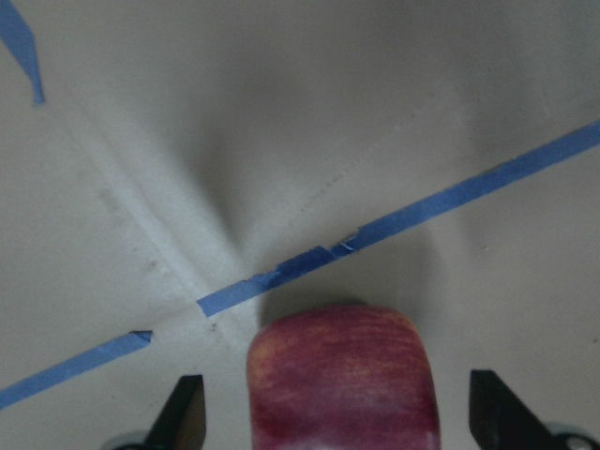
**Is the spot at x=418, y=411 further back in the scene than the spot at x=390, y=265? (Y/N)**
N

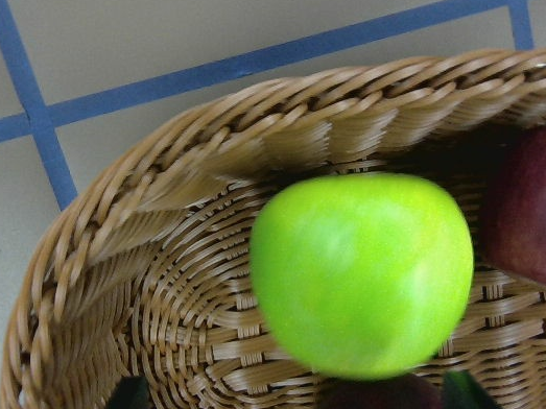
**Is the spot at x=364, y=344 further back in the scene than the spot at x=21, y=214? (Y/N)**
N

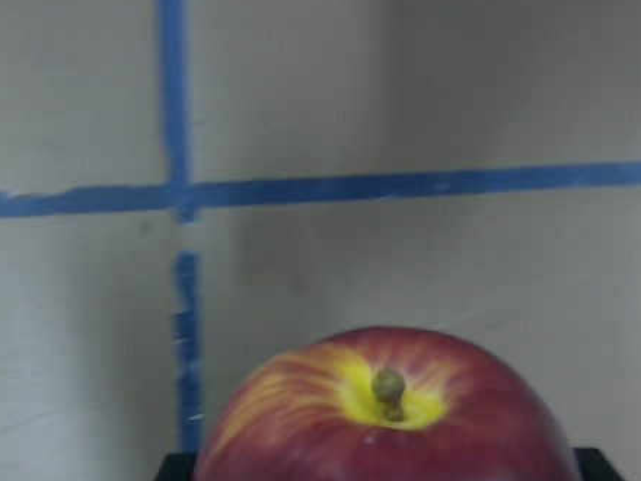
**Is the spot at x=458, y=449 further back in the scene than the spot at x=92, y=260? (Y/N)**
N

